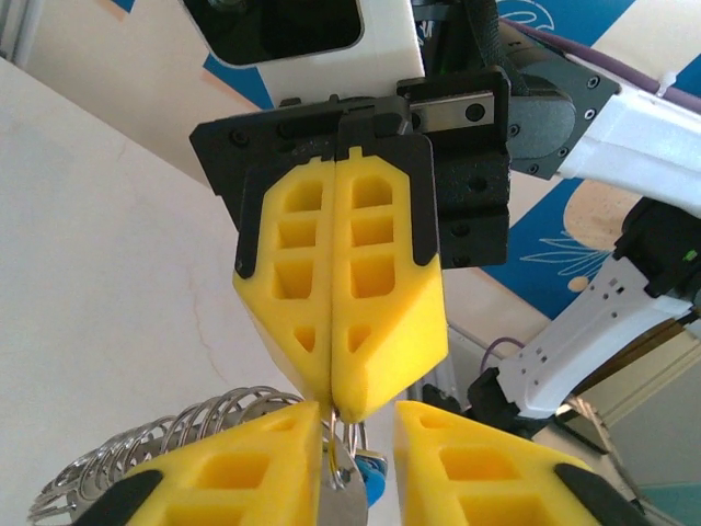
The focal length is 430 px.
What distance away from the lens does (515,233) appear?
0.747 metres

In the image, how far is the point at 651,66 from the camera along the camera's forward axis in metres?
0.597

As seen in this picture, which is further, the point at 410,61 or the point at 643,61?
the point at 643,61

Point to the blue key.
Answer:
(374, 484)

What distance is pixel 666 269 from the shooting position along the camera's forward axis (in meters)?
0.359

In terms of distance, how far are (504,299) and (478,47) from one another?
0.700m

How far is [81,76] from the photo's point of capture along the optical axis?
62.9 centimetres

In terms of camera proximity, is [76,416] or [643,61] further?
[643,61]

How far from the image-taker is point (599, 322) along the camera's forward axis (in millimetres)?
414

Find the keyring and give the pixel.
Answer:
(342, 502)

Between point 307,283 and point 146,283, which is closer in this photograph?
point 307,283

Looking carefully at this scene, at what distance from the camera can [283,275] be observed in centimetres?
10.7

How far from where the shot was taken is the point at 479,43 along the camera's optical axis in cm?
18.6

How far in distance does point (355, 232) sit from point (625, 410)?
5.900 feet

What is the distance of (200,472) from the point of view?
0.066 meters

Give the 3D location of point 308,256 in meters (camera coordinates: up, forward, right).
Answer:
(0.001, 0.105, -0.010)

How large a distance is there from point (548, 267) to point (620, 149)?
1.897 feet

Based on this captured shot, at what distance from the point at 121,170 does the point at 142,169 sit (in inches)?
1.30

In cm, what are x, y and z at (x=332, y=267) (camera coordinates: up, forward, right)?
(-0.1, 10.2, -0.4)
